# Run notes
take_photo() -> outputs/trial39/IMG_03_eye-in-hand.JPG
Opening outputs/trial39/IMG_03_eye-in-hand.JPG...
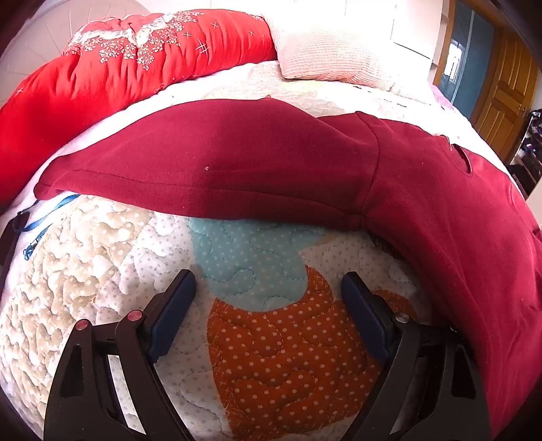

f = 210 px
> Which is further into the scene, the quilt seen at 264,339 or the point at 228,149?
the point at 228,149
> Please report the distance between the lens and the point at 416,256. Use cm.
9.6 centimetres
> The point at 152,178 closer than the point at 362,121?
yes
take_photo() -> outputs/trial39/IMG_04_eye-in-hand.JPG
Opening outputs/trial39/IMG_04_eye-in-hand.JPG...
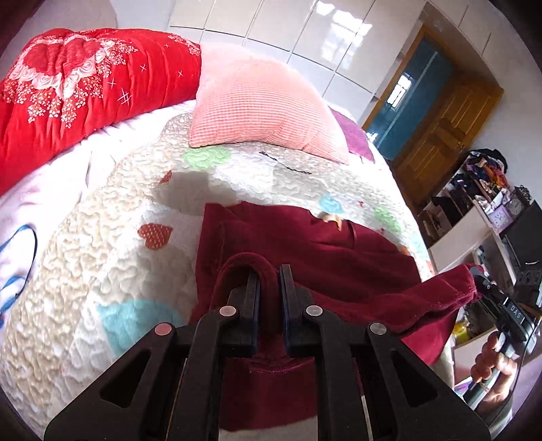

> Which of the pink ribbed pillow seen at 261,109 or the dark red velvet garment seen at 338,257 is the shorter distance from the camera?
the dark red velvet garment
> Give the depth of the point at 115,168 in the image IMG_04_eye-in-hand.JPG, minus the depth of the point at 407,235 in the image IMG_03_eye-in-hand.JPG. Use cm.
16.2 centimetres
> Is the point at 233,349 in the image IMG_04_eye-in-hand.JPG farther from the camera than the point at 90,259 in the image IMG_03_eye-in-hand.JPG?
no
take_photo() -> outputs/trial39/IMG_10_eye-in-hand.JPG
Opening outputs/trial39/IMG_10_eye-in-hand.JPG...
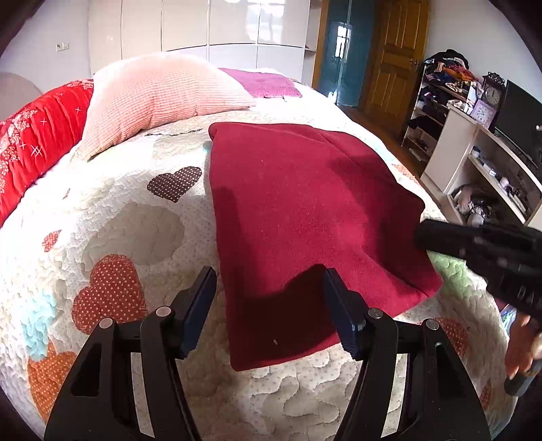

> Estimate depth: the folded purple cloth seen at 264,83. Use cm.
59.4 centimetres
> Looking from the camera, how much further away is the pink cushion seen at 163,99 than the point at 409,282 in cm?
20.3 centimetres
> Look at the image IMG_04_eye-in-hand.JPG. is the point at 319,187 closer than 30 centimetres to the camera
no
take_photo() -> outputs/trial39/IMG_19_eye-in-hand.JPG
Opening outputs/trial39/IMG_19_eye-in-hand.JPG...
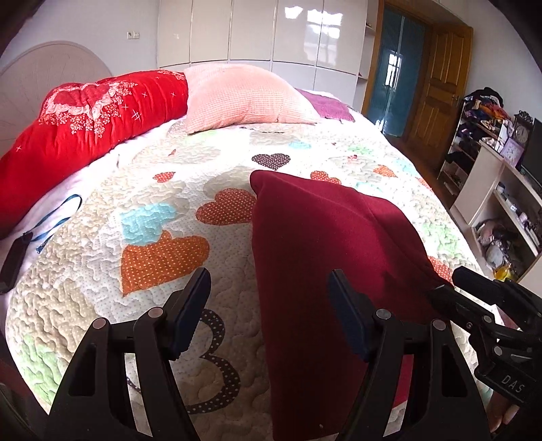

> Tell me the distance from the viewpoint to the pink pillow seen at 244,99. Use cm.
49.1 centimetres
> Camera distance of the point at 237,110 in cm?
50.6 centimetres
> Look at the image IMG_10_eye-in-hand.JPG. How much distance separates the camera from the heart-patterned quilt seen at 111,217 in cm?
20.9 centimetres
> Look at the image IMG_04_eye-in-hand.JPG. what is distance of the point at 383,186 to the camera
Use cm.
58.0 centimetres
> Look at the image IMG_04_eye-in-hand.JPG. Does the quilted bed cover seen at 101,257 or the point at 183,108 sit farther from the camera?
the point at 183,108
